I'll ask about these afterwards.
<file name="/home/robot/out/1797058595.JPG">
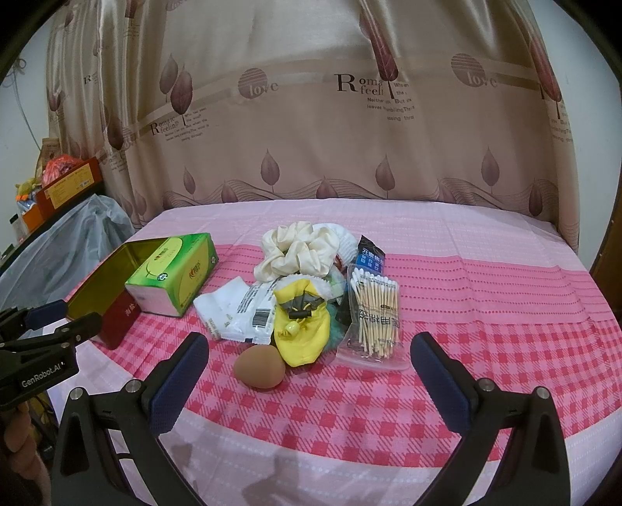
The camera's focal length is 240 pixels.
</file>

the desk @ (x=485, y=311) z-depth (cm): 23.3
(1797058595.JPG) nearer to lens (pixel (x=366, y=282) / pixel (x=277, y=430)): pixel (x=277, y=430)
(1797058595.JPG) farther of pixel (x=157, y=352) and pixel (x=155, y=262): pixel (x=155, y=262)
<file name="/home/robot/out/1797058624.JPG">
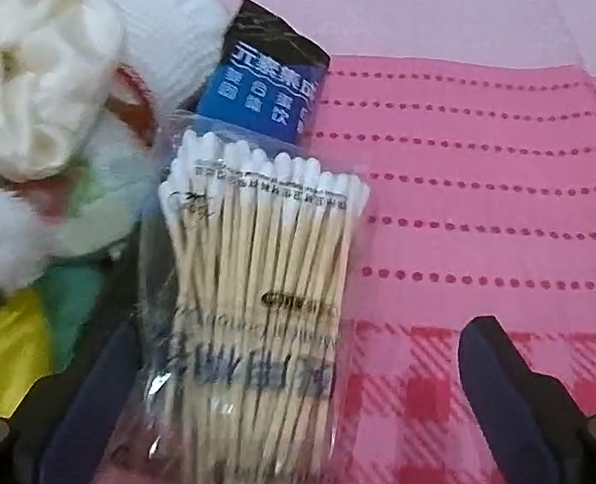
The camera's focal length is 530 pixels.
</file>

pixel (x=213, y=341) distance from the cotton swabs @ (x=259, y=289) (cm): 1.7
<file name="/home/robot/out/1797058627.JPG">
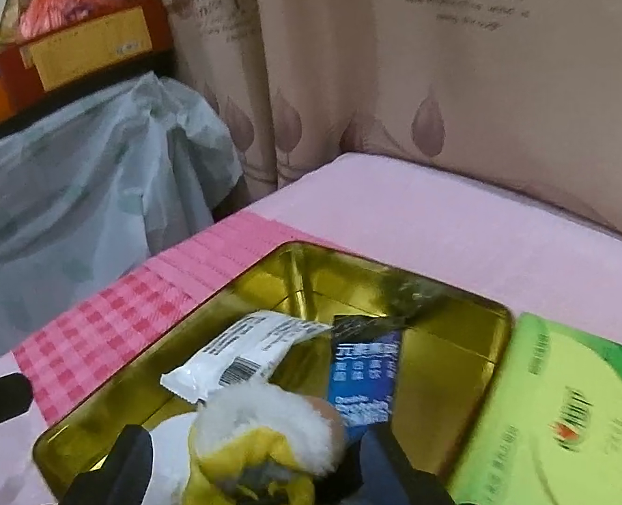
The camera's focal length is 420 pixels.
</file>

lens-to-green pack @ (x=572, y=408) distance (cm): 16.5
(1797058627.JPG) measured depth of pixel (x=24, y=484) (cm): 20.2
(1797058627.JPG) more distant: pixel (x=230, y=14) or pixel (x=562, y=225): pixel (x=230, y=14)
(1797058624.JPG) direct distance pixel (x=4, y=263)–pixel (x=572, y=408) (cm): 12.0
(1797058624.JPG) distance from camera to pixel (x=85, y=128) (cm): 14.8
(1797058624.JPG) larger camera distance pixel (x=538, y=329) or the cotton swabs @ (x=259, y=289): pixel (x=538, y=329)
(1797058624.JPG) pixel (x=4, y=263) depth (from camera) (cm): 10.7
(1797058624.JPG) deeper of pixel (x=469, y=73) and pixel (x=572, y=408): pixel (x=469, y=73)
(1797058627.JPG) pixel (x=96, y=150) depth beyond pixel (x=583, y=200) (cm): 31.4
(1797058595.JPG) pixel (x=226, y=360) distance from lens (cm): 22.8
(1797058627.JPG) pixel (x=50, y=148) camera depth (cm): 63.6
